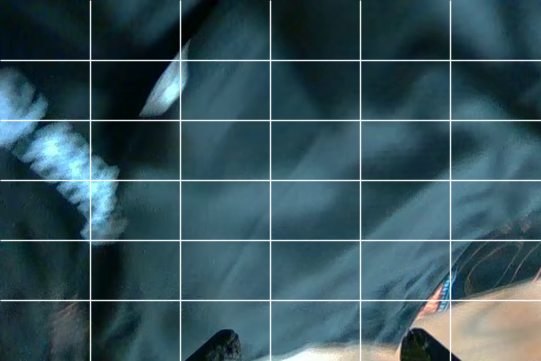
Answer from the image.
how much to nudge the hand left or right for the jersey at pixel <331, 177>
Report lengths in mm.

right by 4 millimeters

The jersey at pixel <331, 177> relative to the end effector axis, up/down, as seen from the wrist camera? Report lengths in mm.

up by 16 millimeters

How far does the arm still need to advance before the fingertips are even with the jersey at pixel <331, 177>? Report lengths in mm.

around 77 millimeters

